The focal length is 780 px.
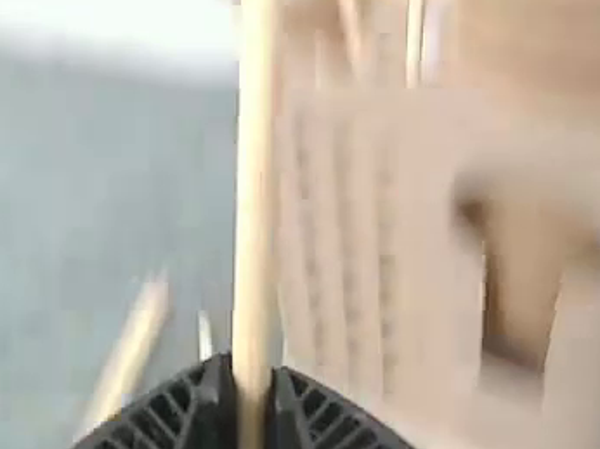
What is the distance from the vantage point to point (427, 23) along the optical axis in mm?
298

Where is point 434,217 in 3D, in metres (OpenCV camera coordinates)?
(0.042, -0.002, 0.246)

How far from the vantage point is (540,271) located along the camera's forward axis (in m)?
0.239

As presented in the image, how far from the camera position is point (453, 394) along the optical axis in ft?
0.945

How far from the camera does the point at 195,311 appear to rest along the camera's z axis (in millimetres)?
391

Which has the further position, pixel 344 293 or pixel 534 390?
pixel 344 293

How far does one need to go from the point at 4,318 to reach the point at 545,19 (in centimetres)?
31.1

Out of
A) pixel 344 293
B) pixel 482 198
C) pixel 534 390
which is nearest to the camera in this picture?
pixel 482 198

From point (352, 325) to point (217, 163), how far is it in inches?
8.08

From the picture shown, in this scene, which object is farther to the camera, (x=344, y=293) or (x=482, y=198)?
(x=344, y=293)

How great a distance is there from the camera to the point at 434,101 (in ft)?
0.722

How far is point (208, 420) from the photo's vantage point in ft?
0.373

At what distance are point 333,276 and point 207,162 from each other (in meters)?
0.209

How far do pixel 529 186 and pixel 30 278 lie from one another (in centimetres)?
29.1

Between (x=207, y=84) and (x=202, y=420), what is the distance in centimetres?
46.2

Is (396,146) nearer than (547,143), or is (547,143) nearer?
(547,143)

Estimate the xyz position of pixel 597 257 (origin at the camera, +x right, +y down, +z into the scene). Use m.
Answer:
(0.084, 0.009, 0.221)

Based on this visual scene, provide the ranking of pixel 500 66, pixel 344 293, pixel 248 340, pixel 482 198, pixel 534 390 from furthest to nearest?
pixel 344 293 > pixel 534 390 > pixel 482 198 > pixel 500 66 > pixel 248 340

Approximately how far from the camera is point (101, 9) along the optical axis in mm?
602

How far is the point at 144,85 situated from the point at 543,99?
408 mm

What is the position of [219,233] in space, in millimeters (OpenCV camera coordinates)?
(-45, 5, 433)

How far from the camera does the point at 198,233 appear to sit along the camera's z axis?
434mm

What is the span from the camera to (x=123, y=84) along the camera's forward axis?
1.863 ft
